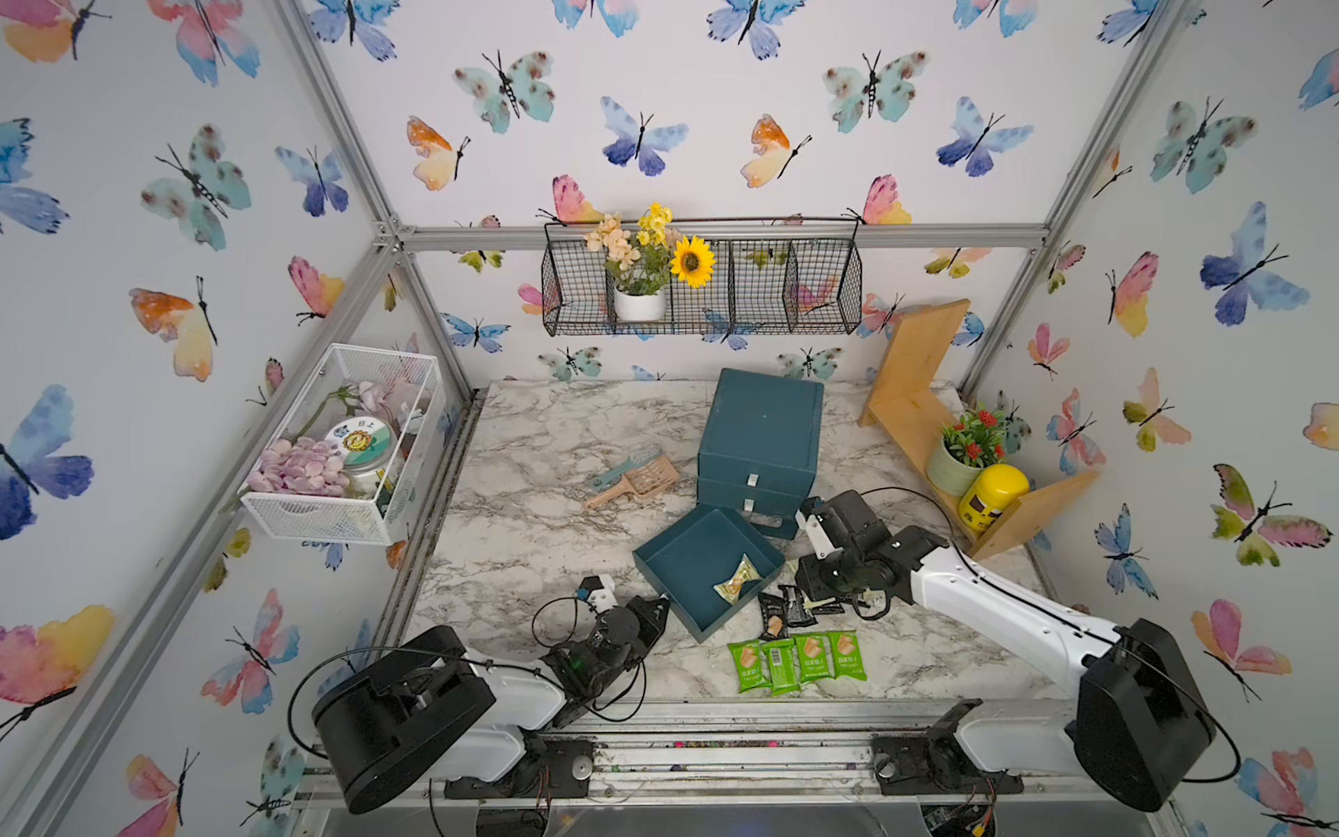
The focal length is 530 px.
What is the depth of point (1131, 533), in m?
0.81
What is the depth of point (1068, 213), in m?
0.90
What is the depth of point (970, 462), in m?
0.88
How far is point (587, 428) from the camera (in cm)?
116.2
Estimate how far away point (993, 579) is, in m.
0.54
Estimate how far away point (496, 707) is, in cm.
47.1
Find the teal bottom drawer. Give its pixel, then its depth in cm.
(689, 563), 95.0 cm
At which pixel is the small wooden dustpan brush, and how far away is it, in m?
(647, 474), 1.082 m
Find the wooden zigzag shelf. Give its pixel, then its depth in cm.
(902, 411), 110.4 cm
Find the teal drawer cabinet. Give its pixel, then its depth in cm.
(758, 448), 83.9 cm
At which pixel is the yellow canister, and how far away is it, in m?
(994, 490), 0.843 m
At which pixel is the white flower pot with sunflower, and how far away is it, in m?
(643, 259), 0.878 m
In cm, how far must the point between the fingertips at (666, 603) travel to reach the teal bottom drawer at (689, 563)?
9.4
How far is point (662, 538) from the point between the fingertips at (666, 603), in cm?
11.2
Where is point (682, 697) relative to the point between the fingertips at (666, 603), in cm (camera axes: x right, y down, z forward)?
2.8, 12.8, -6.0
